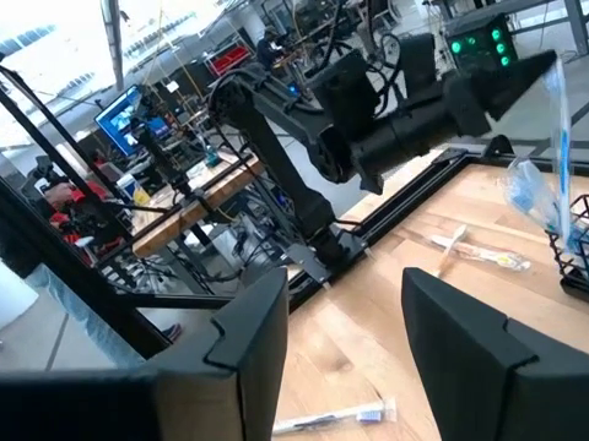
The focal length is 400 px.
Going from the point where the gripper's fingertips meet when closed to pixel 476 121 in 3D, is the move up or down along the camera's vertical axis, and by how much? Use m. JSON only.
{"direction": "up", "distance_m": 0.102}

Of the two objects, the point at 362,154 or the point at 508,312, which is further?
the point at 508,312

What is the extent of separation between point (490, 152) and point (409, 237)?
251mm

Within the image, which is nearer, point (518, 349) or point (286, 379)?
point (518, 349)

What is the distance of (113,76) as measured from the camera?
15.302ft

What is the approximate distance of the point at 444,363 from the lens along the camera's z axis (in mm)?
79

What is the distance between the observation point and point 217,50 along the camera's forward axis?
5.146 m

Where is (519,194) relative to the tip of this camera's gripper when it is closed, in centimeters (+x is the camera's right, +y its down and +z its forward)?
(22.5, -4.6, 30.4)

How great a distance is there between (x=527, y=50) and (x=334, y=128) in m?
3.798

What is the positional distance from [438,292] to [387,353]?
515 mm

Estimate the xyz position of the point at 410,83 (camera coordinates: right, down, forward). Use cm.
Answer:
(11.7, -13.8, 39.5)

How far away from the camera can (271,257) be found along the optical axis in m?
2.615

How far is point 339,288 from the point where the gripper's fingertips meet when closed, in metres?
0.654

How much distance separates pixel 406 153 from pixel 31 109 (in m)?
2.701

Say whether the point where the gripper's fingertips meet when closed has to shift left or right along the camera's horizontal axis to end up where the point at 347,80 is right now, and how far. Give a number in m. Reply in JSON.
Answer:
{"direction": "right", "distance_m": 0.039}

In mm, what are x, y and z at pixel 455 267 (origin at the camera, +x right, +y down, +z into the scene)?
(256, 75, 619)

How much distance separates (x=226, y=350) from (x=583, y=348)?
1.603 ft

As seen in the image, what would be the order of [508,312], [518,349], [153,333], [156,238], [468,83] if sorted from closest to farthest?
[518,349]
[468,83]
[508,312]
[153,333]
[156,238]

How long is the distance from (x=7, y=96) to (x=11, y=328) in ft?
15.774

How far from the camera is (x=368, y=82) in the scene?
40.0 cm

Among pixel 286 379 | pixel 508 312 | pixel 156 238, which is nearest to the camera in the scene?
pixel 508 312

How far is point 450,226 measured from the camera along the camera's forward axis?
0.710 metres

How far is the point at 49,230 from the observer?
1.996 ft

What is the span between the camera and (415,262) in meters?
0.684

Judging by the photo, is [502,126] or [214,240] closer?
[502,126]

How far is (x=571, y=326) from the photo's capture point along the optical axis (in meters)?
0.438

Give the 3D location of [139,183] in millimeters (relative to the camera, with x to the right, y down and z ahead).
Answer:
(-1030, -250, 2694)
